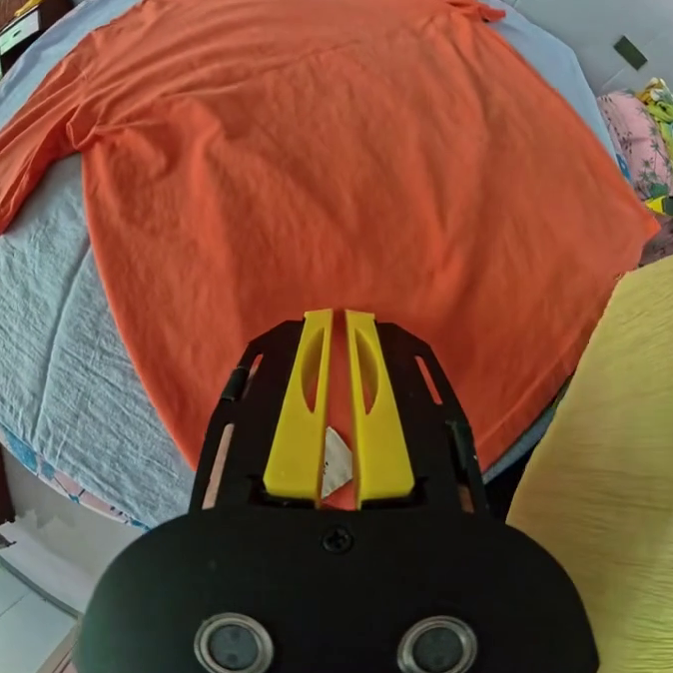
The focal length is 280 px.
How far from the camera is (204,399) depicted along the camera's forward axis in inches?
6.70

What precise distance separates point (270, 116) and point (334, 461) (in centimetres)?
27.9

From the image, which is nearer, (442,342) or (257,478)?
(257,478)

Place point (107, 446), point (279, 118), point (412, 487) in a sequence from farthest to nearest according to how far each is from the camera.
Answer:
point (279, 118) → point (107, 446) → point (412, 487)

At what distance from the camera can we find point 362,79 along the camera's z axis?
21.2 cm

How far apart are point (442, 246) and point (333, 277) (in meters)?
0.092

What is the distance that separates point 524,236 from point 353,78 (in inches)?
9.14

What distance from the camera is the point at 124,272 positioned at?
0.553ft

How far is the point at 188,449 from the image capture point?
0.538 ft

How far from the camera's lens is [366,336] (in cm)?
10.7

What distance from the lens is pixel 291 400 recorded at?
82mm

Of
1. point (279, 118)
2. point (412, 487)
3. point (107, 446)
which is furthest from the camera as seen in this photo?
point (279, 118)

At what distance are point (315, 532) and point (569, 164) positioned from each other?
438 mm

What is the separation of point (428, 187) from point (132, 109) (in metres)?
0.288

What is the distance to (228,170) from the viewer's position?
18.3cm

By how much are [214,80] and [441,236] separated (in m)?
0.267

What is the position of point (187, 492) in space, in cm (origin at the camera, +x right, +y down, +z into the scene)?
(-10.6, 11.3, 16.9)

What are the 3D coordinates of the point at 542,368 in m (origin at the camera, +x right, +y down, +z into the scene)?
(0.184, 0.032, 0.212)

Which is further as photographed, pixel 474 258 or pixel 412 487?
pixel 474 258

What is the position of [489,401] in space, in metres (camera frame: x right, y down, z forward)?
(0.121, 0.053, 0.202)

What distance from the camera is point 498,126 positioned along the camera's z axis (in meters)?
0.227

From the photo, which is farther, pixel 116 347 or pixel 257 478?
pixel 116 347

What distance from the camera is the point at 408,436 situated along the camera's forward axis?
0.240 ft
